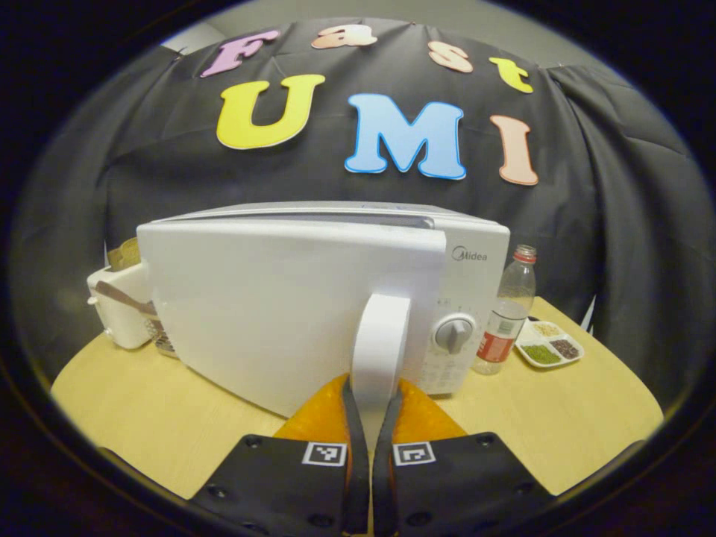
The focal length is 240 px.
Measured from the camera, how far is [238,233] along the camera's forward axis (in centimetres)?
14.1

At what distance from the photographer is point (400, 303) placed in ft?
0.401

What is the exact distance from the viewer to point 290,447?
0.198 feet

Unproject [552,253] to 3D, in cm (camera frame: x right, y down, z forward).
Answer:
(70.9, -6.9, 65.9)

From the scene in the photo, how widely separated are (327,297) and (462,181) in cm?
69.0

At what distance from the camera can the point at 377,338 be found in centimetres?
10.9

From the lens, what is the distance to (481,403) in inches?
10.48

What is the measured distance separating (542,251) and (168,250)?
0.971 m

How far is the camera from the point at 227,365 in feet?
0.705

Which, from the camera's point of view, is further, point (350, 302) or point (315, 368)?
point (315, 368)

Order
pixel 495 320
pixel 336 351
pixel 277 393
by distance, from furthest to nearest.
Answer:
pixel 495 320
pixel 277 393
pixel 336 351

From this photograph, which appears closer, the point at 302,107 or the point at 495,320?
the point at 495,320

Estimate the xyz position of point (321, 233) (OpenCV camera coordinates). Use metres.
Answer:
(-0.020, -0.022, 0.127)

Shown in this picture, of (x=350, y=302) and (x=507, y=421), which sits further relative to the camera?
(x=507, y=421)

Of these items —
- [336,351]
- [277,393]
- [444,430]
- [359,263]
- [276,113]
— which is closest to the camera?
[444,430]

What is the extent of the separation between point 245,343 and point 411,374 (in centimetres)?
14.0

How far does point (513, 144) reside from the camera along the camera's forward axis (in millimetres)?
587

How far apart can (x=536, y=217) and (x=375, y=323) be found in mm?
851

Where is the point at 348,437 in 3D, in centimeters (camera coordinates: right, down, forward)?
(-0.5, 7.8, 7.5)

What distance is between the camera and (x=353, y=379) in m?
0.109

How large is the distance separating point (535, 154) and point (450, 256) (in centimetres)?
82.3

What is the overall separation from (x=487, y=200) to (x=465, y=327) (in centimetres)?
61.5

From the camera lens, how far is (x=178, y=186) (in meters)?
0.570
